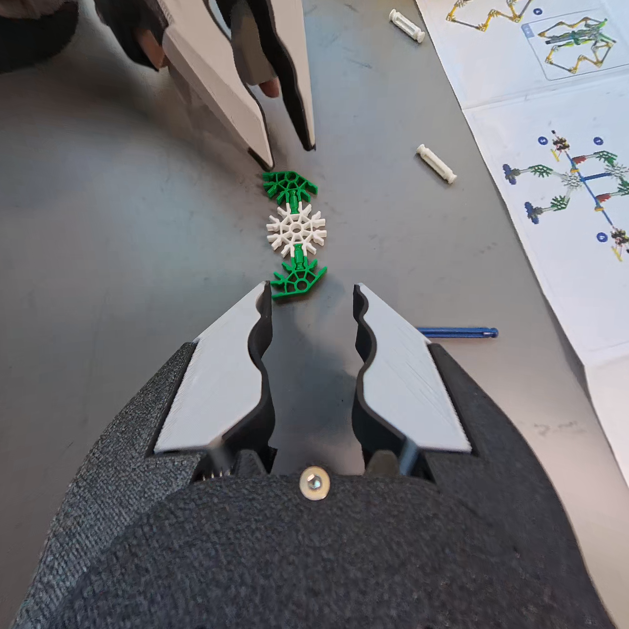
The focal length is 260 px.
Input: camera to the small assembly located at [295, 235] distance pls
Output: ~16.6 centimeters.
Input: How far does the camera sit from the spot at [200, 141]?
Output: ~18.8 centimeters.
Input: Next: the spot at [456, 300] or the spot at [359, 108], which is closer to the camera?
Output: The spot at [456, 300].
